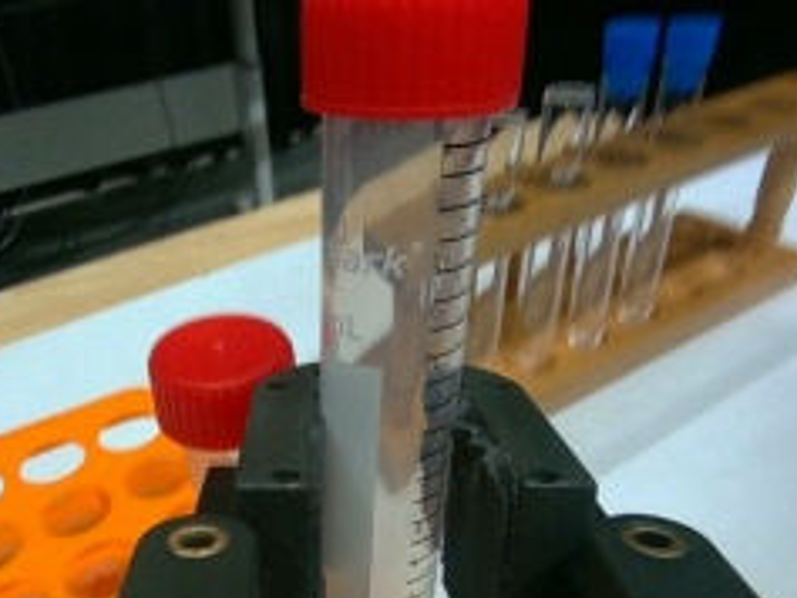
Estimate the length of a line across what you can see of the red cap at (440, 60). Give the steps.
Actual size ≈ 1.8 cm
Endpoints: (304, 60), (519, 60)
Size in the image = 519 - 304 = 215 px
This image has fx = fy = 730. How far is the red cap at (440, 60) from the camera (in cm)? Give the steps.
Depth = focal length * actual size / size in the image = 730 * 1.8 / 215 = 6.1 cm
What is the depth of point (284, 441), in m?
0.078
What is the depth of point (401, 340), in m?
0.069
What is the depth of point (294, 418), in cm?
8.2
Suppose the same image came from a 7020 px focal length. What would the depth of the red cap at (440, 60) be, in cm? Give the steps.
Depth = focal length * actual size / size in the image = 7020 * 1.8 / 215 = 58.8 cm
